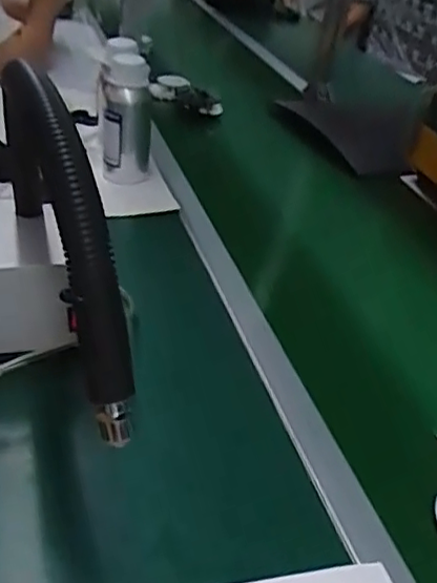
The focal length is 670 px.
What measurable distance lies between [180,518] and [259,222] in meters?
1.018

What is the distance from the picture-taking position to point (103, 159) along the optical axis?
102.3 centimetres

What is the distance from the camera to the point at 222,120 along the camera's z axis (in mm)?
1437

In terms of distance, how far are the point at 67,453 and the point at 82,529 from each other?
85 millimetres

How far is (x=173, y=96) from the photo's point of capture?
1.396m

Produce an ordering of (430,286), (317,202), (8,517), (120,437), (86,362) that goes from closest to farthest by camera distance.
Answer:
(120,437)
(8,517)
(86,362)
(430,286)
(317,202)

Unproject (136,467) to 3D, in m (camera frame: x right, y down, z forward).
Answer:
(-0.089, 0.189, 0.708)

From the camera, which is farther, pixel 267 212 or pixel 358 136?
pixel 267 212

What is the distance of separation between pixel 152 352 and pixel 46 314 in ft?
1.599

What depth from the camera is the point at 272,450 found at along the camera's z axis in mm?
734

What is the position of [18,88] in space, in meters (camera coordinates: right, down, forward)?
(-0.145, -0.147, 0.489)

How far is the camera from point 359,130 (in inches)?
49.78

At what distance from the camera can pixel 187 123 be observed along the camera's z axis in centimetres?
142.7

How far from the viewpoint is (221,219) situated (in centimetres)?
165.5

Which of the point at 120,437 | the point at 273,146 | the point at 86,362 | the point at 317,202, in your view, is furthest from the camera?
the point at 273,146

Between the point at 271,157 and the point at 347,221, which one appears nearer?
the point at 347,221

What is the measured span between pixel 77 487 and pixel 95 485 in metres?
0.019

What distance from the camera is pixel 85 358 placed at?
68.4 cm

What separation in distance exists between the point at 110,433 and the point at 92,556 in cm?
34.7

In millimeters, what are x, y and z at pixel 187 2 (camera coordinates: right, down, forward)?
(-109, -1013, 2379)

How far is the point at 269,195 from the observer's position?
157.2 centimetres

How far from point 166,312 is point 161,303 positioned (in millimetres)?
19
